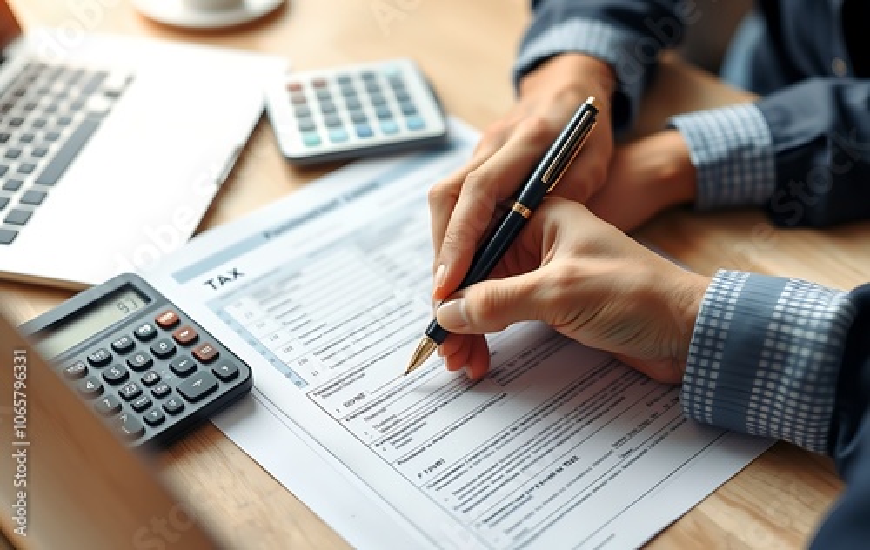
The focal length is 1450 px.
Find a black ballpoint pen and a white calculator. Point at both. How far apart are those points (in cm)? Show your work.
Black ballpoint pen: at (517, 213), depth ≈ 64.7 cm
White calculator: at (354, 112), depth ≈ 76.1 cm
Difference across the image ≈ 9.9 cm
Depth difference = 76.1 - 64.7 = 11.4 cm
Total distance = sqrt(difference across the image^2 + depth difference^2) = sqrt(9.9^2 + 11.4^2) = 15.1 cm
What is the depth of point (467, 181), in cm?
65.8
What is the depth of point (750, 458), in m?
0.60
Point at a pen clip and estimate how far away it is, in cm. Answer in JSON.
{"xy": [568, 152], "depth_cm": 66.1}
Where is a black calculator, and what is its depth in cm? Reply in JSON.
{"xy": [138, 361], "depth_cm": 61.2}
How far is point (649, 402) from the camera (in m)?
0.62
